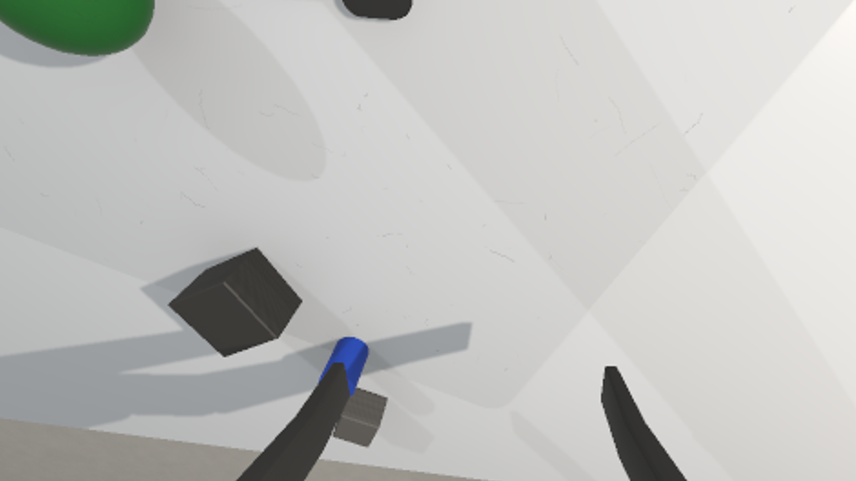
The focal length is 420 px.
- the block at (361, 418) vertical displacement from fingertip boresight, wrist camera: 6.6 cm down
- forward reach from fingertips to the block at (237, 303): 2.5 cm
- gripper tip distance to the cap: 8.4 cm
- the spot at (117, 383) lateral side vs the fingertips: left
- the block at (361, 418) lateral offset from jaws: 6.6 cm to the left
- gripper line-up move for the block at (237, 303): 10.2 cm to the left, 1.9 cm up
